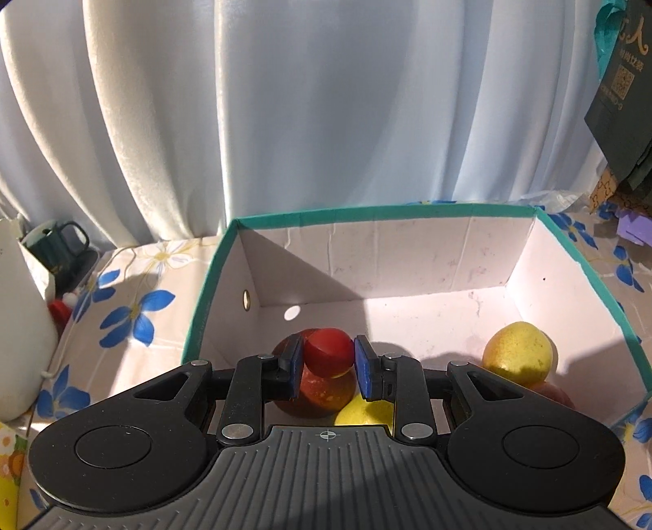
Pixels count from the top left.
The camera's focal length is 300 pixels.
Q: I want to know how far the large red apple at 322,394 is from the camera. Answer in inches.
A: 7.1 inches
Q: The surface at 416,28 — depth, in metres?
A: 0.266 metres
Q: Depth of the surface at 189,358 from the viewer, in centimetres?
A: 14.6 centimetres
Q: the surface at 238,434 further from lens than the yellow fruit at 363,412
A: no
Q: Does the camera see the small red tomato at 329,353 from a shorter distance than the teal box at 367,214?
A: yes
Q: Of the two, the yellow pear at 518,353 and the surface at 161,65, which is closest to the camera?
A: the yellow pear at 518,353
